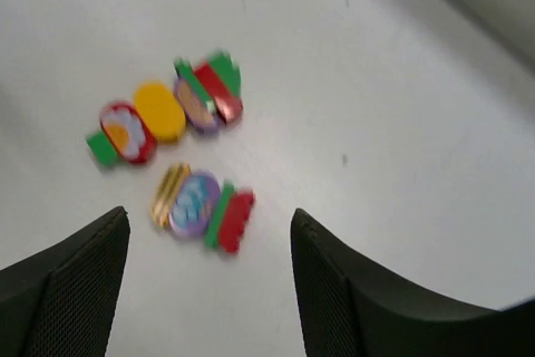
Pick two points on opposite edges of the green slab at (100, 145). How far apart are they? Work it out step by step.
Physical size ≈ 3.5 cm
Edge pixels: (93, 134), (112, 164)
Size in pixels = sqrt((112 - 93)^2 + (164 - 134)^2) = 36 px
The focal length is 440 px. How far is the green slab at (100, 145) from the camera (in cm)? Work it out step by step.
Depth = focal length * physical size / size in pixels = 440 * 3.5 / 36 = 42.8 cm
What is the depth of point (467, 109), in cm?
46.2
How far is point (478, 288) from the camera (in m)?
0.42
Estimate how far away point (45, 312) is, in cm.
8.3
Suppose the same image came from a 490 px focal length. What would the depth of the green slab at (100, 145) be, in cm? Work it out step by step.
Depth = focal length * physical size / size in pixels = 490 * 3.5 / 36 = 47.6 cm
